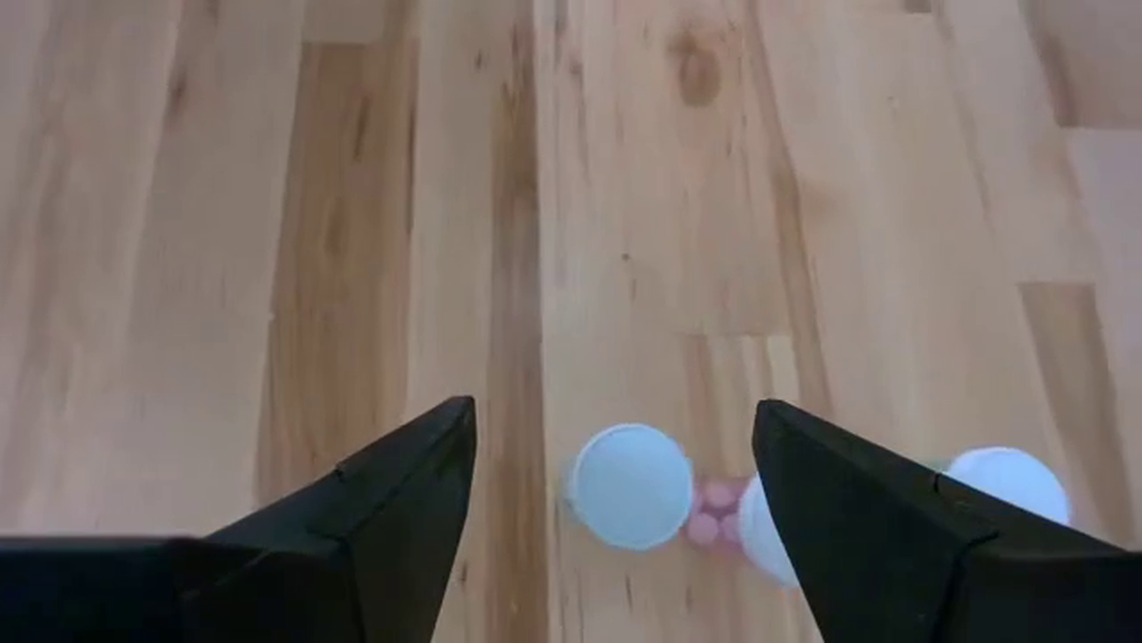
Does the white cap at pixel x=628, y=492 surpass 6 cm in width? no
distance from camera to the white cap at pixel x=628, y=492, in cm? approximately 12.3 cm
